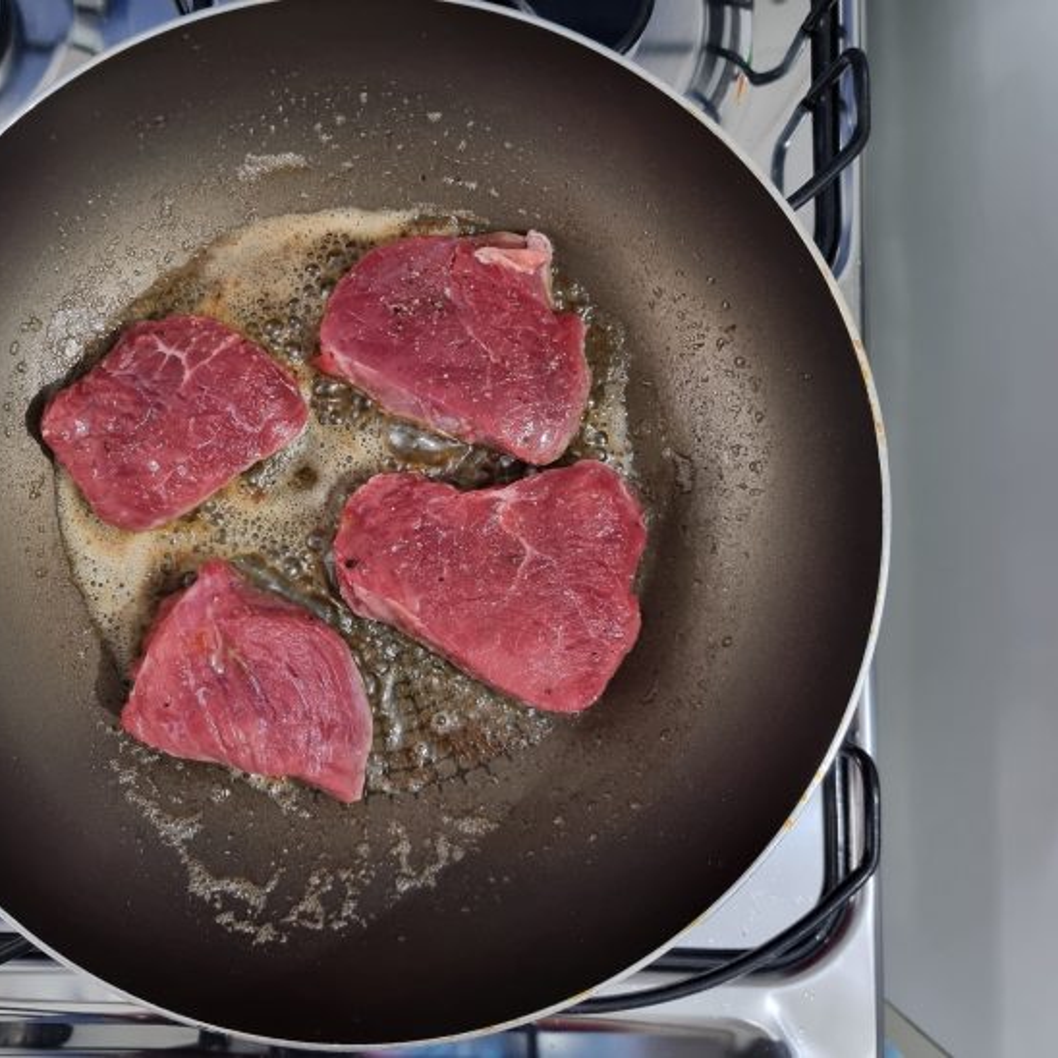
true width of the red meat located at (462,340): 62 millimetres
true width of the raw steak located at (502,576): 60 millimetres
longest extent of the raw steak located at (502,576): 92 millimetres
